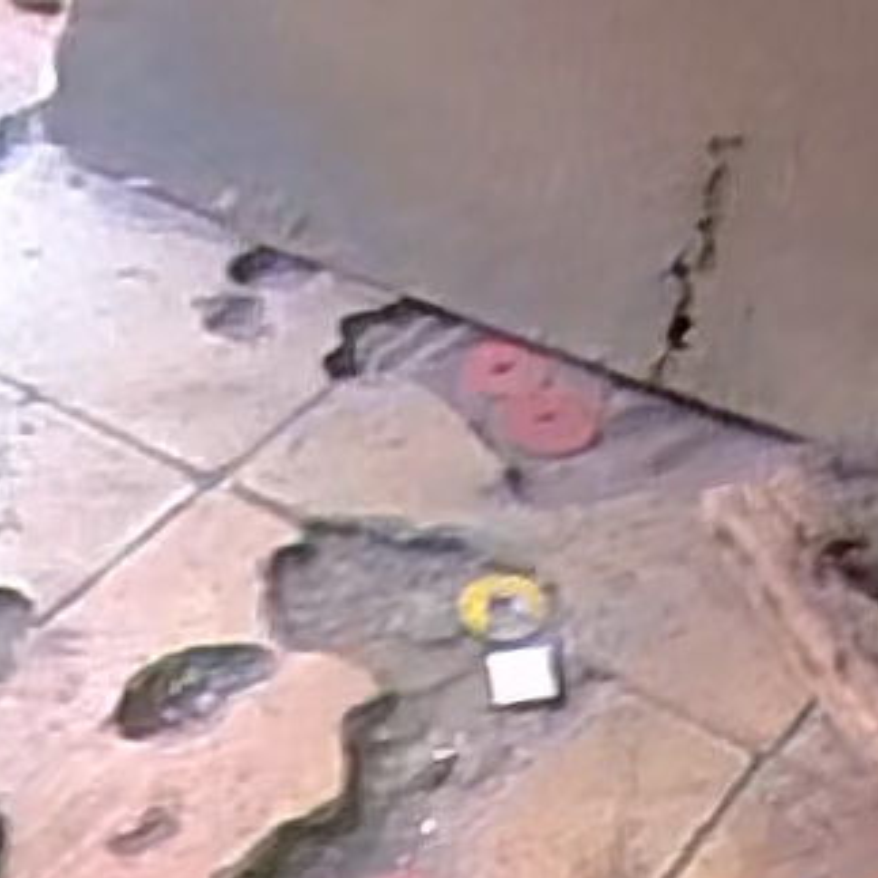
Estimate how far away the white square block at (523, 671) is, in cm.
106.2
